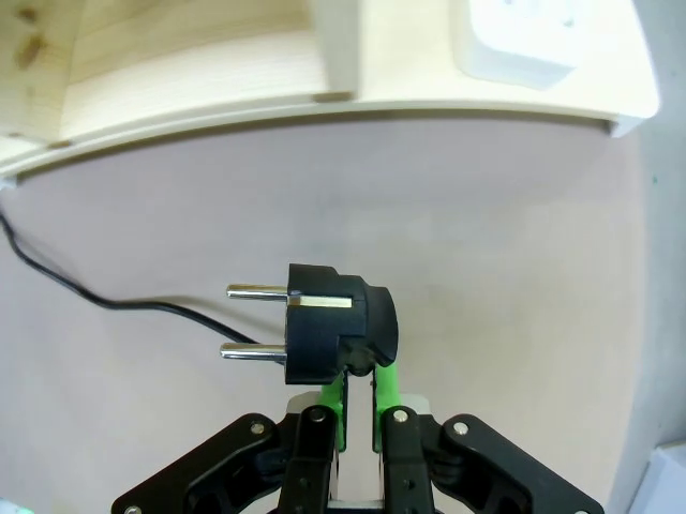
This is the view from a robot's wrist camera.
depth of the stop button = not visible
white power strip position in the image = [525, 38]
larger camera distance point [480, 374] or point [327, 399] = point [480, 374]
